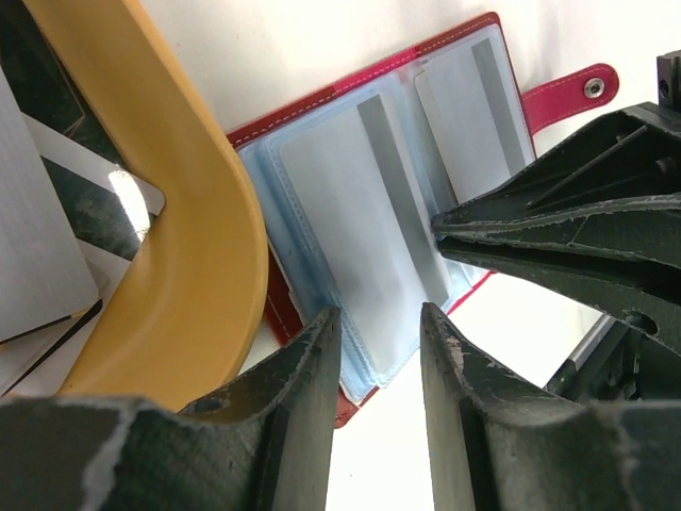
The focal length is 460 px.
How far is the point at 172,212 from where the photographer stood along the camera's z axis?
0.391 ft

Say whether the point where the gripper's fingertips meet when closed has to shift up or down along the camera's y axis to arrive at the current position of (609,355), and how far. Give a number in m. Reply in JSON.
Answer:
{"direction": "down", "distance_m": 0.046}

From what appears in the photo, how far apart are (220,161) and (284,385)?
0.044 meters

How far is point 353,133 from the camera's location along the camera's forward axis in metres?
0.152

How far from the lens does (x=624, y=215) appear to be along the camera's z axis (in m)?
0.114

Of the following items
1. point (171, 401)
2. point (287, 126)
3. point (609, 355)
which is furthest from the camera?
point (609, 355)

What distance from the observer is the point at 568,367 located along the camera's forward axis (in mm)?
266

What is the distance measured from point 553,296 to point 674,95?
13.9 centimetres

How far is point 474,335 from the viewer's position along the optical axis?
210 mm

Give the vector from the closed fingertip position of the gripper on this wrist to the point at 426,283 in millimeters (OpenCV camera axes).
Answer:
(20, -8, 26)

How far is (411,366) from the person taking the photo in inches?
7.29

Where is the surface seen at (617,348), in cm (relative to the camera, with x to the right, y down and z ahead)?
(18.4, 6.2, 28.8)

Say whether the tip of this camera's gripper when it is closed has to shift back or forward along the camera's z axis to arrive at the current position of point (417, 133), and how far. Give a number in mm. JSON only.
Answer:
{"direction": "forward", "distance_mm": 21}

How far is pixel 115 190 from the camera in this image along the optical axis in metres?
0.112

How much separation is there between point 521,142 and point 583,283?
9.6cm

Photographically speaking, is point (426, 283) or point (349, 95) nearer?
point (349, 95)

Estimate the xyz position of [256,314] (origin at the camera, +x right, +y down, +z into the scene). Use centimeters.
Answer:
(-1.7, 1.2, 9.5)

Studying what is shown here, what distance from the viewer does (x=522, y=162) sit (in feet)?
0.688

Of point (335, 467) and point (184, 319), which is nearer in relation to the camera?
point (184, 319)

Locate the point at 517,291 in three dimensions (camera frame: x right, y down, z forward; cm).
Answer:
(9.1, 1.8, 22.9)

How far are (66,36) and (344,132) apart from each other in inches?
2.98

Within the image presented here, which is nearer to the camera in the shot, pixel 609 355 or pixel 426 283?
pixel 426 283

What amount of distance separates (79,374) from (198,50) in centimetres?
8.7

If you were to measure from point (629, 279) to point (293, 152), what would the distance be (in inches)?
4.10

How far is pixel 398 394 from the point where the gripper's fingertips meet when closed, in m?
0.051

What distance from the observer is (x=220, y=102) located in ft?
0.434

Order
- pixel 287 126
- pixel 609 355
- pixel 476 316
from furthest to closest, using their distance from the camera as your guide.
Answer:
pixel 609 355
pixel 476 316
pixel 287 126
